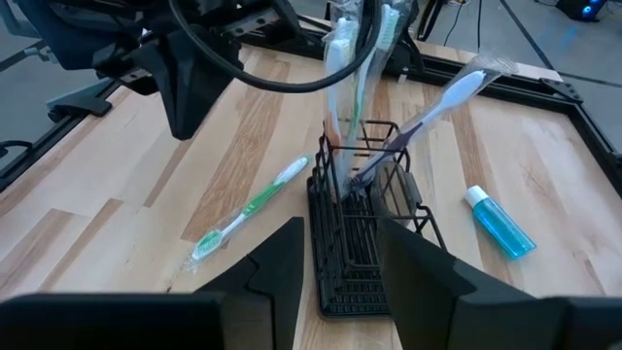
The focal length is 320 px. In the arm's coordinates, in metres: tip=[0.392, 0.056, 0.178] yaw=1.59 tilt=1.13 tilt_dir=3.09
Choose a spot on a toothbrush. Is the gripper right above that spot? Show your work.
Toothbrush: pixel (215, 237)
Going straight down, the gripper lands: below the picture
Gap right in the picture ≈ -0.080 m
Gap up in the picture ≈ 0.110 m
Picture right, in the arm's axes = (cos(yaw), sin(yaw)) = (cos(1.59), sin(1.59)) = (-0.019, 1.000)
Picture up, in the arm's axes = (-sin(yaw), cos(yaw)) = (-1.000, -0.019)
Move = gap right · picture right + gap up · picture up = -0.080 · (-0.019, 1.000) + 0.110 · (-1.000, -0.019) = (-0.108, -0.082) m
Target = tip + move = (0.392, 0.056) + (-0.108, -0.082) = (0.284, -0.026) m
Distance to move = √((-0.108)² + (-0.082)²) = 0.136 m
Lined up (within 0.02 m)? 0.136 ≥ 0.02, so no
